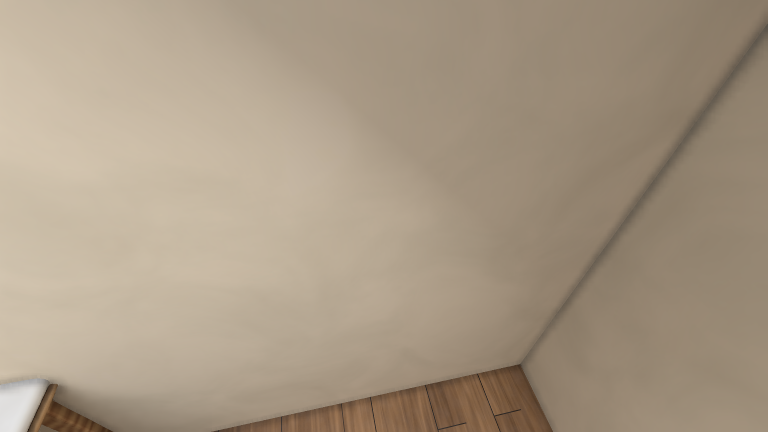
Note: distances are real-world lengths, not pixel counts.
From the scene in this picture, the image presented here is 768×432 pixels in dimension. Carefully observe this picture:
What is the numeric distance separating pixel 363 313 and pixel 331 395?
0.69 metres

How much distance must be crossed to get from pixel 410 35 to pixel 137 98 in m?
0.43

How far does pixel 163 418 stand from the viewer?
1.34 meters

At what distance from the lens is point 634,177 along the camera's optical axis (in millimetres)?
914

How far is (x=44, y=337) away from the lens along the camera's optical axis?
2.837 ft

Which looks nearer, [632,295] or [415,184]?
[415,184]

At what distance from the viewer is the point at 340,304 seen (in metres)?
1.04

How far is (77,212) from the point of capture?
0.64m

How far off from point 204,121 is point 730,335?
4.001 feet

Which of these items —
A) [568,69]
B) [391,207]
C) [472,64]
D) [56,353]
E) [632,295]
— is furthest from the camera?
[632,295]

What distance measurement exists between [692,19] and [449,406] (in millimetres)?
1651

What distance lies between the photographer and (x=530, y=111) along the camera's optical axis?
2.281ft

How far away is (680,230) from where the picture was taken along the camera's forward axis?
88.6 cm

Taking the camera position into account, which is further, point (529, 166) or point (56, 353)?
point (56, 353)

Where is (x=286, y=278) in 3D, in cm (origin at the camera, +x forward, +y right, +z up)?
(90.3, -25.7, -16.5)

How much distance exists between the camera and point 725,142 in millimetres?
763

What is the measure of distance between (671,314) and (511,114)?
2.481 ft

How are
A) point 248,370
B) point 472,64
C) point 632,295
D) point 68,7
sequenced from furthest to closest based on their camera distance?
point 248,370
point 632,295
point 472,64
point 68,7

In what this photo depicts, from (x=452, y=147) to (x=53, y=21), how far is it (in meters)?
0.64

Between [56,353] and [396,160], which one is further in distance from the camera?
[56,353]

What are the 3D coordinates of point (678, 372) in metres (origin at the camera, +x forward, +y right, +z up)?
(0.942, 0.811, -0.431)

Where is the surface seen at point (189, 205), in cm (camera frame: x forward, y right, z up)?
(68.1, -38.7, 2.1)

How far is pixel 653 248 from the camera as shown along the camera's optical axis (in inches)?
38.05
